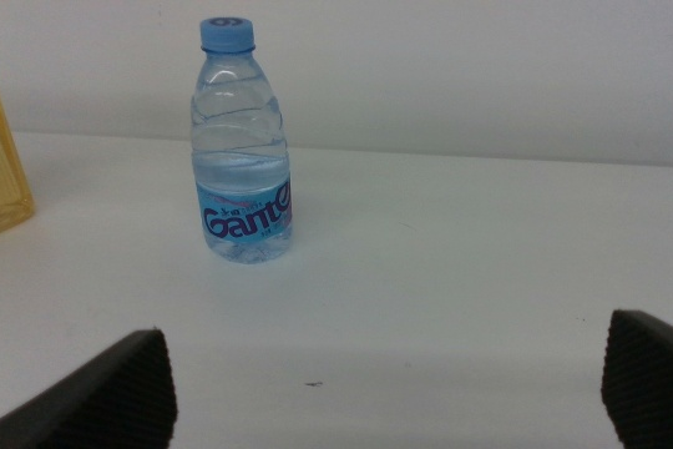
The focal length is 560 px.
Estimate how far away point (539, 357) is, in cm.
34.9
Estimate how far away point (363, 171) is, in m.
0.555
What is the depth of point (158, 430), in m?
0.115
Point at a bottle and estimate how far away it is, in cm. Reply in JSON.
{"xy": [239, 154], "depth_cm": 36.7}
